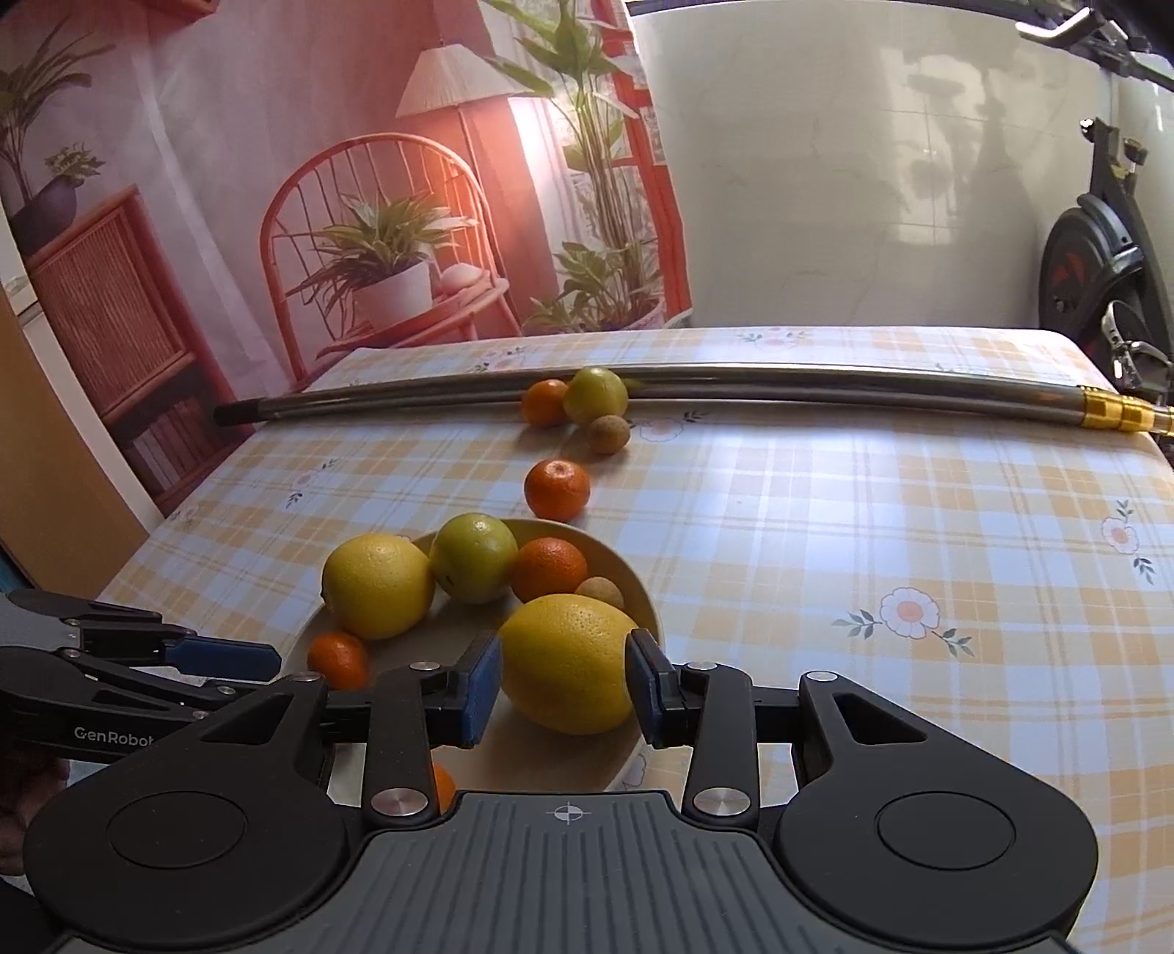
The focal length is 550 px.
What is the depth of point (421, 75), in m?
0.675
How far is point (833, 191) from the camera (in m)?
1.060
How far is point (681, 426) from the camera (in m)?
0.383
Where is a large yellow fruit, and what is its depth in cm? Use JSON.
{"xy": [569, 660], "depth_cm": 19.4}
